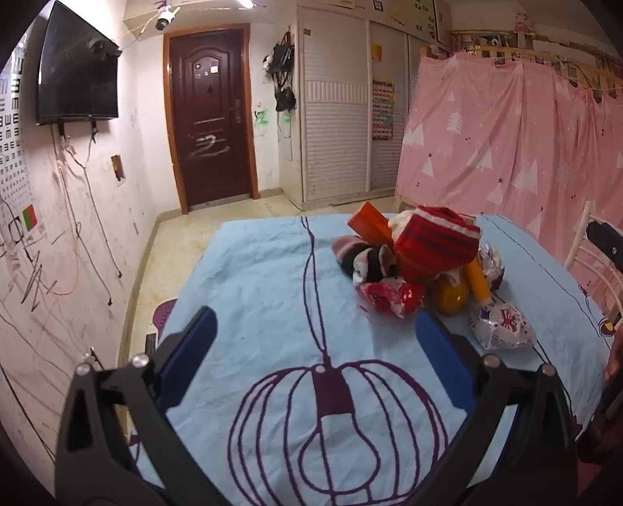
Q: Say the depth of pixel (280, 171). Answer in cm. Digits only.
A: 258.2
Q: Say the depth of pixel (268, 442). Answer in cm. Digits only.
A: 11.1
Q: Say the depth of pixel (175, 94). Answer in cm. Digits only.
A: 173.2
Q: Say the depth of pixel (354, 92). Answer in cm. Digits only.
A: 189.7
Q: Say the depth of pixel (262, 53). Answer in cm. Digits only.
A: 182.7
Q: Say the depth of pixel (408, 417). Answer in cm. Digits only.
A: 12.2
